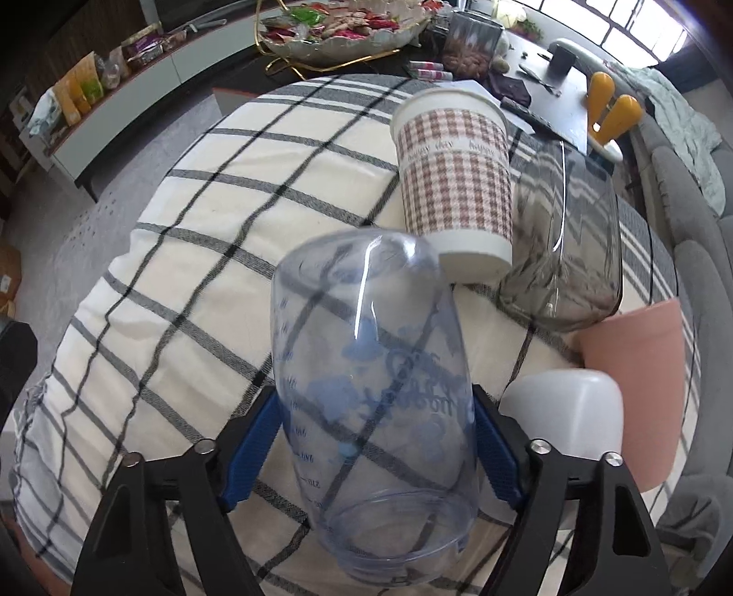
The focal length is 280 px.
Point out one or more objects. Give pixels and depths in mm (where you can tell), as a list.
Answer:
- smoky glass (568,248)
- clear plastic measuring cup (374,394)
- white cup (568,413): 82 mm
- houndstooth paper cup (458,179): 108 mm
- checked cloth (229,229): 153 mm
- pink cup (642,381)

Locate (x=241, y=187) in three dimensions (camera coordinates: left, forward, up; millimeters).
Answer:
(88, 163, 87)

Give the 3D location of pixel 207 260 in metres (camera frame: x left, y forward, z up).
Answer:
(0.098, 0.147, 0.033)

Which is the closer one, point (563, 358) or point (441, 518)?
point (441, 518)

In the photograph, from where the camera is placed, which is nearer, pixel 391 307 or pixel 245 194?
pixel 391 307

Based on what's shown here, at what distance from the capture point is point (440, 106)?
0.110 meters

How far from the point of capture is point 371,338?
8.5 cm

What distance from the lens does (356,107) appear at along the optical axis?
0.193 metres

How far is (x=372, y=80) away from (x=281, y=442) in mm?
313

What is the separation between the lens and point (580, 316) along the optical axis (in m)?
0.117

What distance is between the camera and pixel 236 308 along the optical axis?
0.140 m

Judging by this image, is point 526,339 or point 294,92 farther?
point 294,92

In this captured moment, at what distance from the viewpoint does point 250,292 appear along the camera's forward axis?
143 millimetres

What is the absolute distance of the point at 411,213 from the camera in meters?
0.125

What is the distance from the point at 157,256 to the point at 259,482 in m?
0.153

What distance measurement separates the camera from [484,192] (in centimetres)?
10.7

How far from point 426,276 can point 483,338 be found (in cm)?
7.1

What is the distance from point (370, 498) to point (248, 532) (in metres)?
0.095
